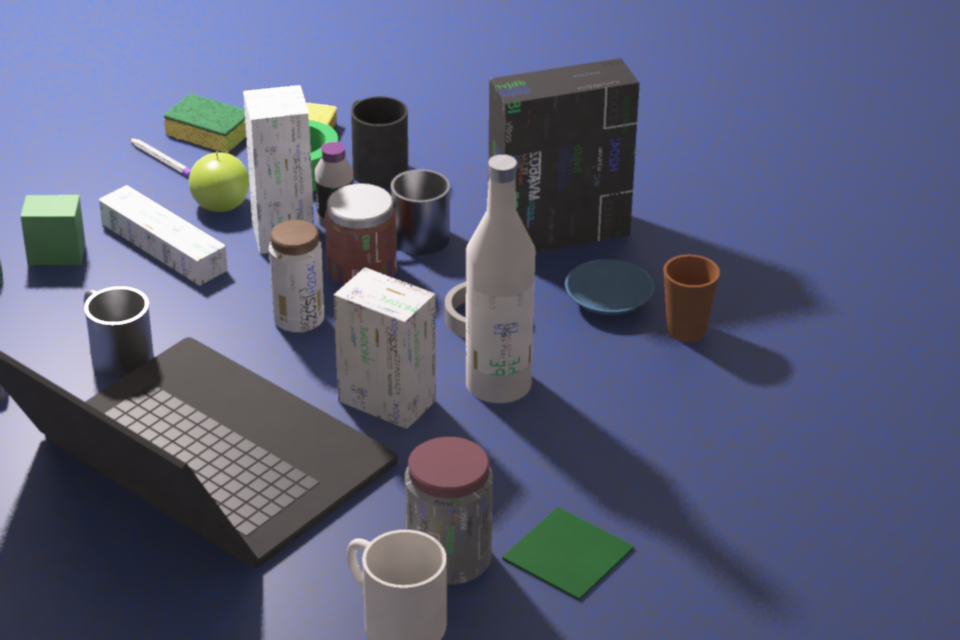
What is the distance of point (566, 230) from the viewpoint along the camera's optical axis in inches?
104.84

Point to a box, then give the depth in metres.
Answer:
(385, 347), 2.337 metres

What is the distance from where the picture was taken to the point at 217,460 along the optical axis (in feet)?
7.63

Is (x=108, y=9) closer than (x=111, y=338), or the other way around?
(x=111, y=338)

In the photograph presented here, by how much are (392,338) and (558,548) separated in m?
0.30

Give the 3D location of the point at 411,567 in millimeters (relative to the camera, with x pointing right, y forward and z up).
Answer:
(-69, 2148, -250)

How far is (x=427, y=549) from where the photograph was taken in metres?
2.12

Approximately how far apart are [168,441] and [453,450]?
37.2 centimetres

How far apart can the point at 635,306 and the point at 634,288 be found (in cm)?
6.2

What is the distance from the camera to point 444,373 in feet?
8.11

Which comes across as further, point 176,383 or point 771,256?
point 771,256

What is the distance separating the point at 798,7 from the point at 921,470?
105.6 cm

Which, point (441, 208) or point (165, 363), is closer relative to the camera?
point (165, 363)

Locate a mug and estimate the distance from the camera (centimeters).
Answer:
(379, 140), 273.8 centimeters

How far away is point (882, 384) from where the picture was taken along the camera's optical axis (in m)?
2.46

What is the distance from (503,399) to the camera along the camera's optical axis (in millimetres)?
2426

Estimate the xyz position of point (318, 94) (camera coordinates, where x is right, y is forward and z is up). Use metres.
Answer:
(-0.226, 2.972, 0.315)

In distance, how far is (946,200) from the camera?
277.1cm

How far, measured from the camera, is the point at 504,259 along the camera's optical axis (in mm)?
2314
